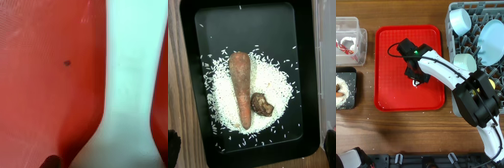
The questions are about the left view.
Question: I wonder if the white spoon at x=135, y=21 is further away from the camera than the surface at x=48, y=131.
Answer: no

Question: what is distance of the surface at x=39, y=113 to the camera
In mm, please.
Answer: 97 mm

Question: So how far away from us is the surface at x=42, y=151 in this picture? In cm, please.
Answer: 10.3 cm

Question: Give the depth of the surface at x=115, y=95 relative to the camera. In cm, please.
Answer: 8.5 cm

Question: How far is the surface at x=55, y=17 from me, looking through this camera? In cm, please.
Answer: 8.2 cm

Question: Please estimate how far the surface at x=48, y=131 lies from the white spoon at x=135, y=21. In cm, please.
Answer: 4.3 cm

